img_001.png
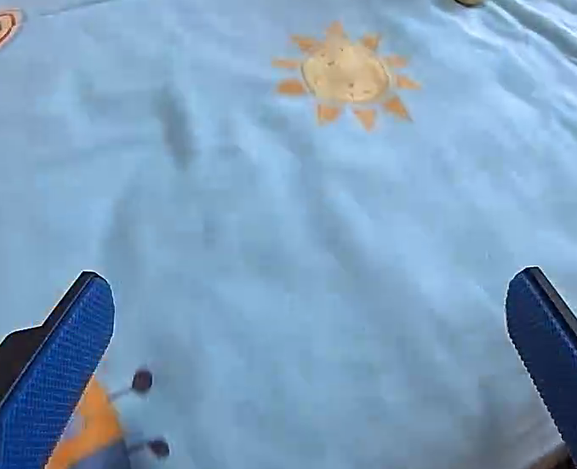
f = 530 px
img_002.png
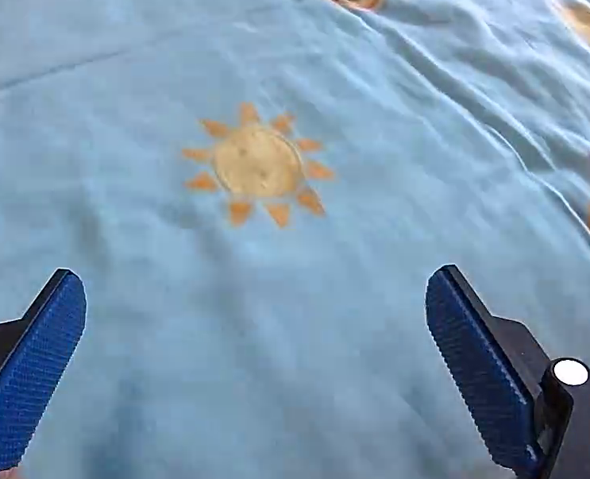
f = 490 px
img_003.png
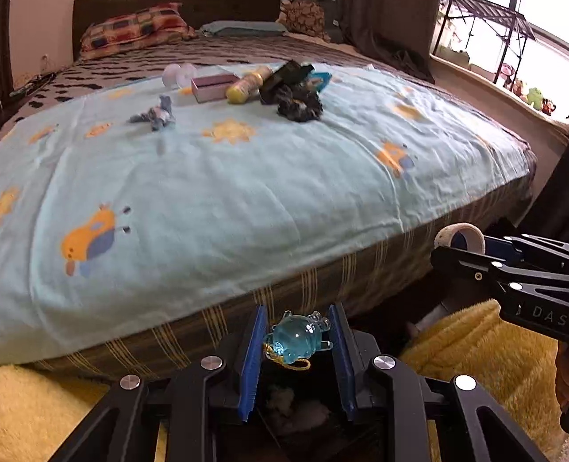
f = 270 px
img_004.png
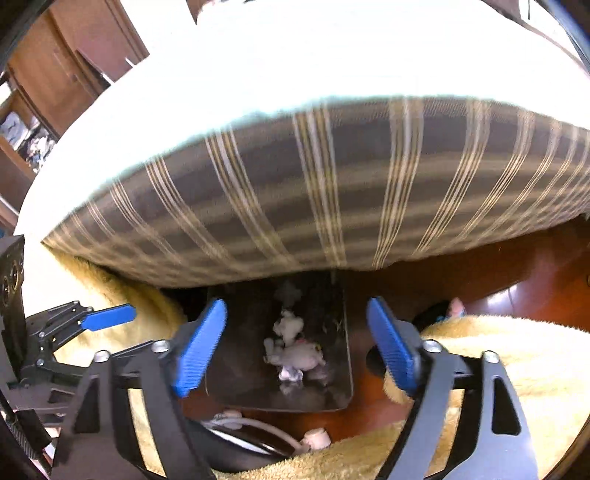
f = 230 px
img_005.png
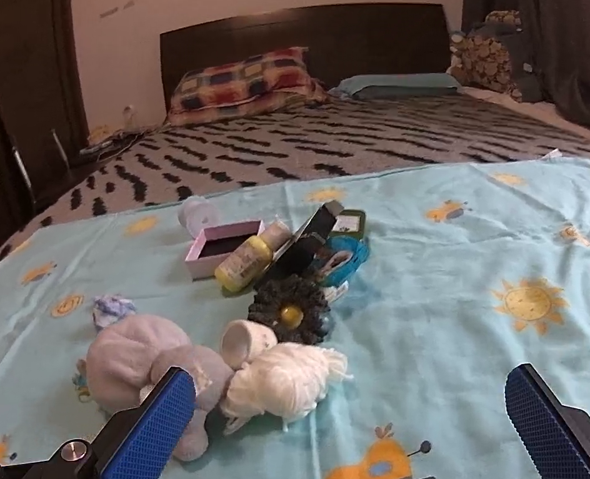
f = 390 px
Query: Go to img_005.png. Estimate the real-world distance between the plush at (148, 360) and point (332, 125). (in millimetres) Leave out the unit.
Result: 985
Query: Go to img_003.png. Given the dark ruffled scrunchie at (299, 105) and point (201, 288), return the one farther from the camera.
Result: dark ruffled scrunchie at (299, 105)
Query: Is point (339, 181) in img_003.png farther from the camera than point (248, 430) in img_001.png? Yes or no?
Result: yes
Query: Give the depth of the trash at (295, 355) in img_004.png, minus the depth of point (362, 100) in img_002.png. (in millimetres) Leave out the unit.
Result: 164
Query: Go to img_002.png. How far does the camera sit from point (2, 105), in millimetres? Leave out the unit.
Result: 210
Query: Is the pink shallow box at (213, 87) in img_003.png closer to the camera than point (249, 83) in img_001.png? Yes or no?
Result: no
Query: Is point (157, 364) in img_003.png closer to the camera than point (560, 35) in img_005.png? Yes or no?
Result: yes
